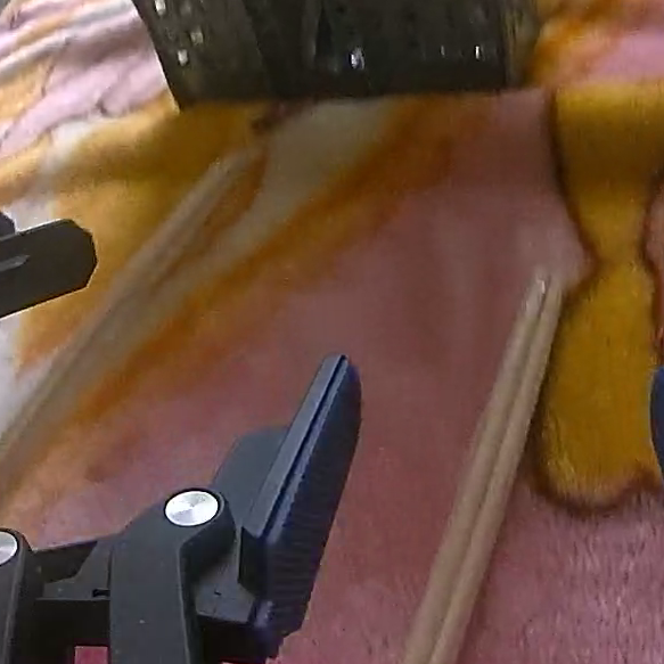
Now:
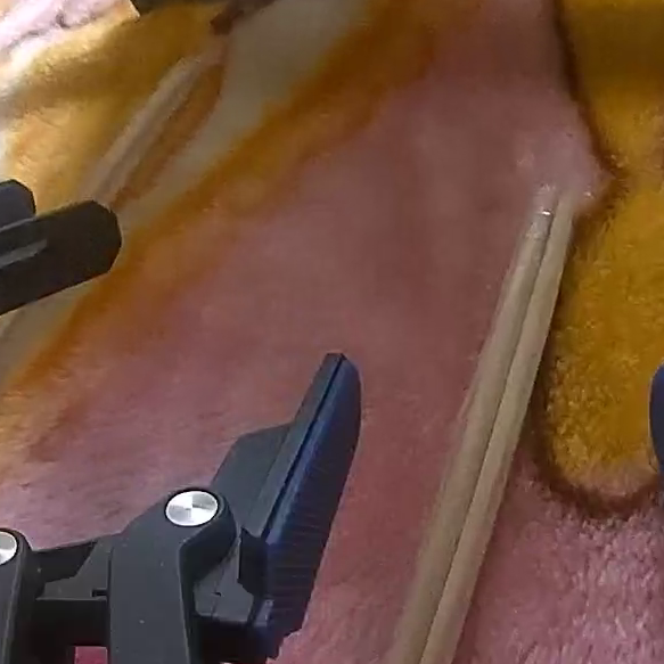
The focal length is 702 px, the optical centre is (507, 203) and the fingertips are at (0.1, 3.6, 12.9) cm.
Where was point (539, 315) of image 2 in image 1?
[536, 364]
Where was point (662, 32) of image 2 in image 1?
[636, 145]
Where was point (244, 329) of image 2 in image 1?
[286, 381]
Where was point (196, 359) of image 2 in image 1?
[244, 403]
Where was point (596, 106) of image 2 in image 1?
[581, 206]
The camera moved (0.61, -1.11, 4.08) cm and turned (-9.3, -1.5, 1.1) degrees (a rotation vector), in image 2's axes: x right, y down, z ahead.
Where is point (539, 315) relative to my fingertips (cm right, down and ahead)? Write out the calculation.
Match in image 1: (536, 364)
Lens distortion: small
With the camera's turn undone = (536, 364) rotated by (9.3, 1.5, -1.1) degrees = (556, 247)
Shift in y = 247 - 315 = -68 px
Pixels from centre = 247 - 203 = 44 px
Depth = (focal length * move down - pixels from centre * move ahead) / shift = (702 * (-1.11) - 44 * 4.08) / (-68) = (-779.22 - 179.52) / (-68) = -958.74 / (-68) = 14.1 cm
Right of the camera = (x - centre x) * depth / focal length = (539 - 507) * 14.1 / 702 = 0.6 cm
Down from the camera = (y - centre y) * depth / focal length = (315 - 203) * 14.1 / 702 = 2.2 cm
From the fingertips = (right, down, depth) - fingertips = (0.6, 2.2, 14.1) - (0.1, 3.6, 12.9) = (0.5, -1.4, 1.2) cm
Between the fingers? maybe
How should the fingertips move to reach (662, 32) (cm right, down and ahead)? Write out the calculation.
Match in image 1: (636, 145)
Lens distortion: small
With the camera's turn undone = (636, 145) rotated by (9.3, 1.5, -1.1) degrees = (657, 24)
Shift in y = 24 - 32 = -8 px, too small to triangulate
Depth by eye: about 18.8 cm
Right of the camera: about 4.3 cm
Down from the camera: about -4.7 cm
From the fingertips = (right, down, depth) - fingertips = (4.3, -4.7, 18.8) - (0.1, 3.6, 12.9) = (4.2, -8.3, 5.9) cm
Between the fingers? no
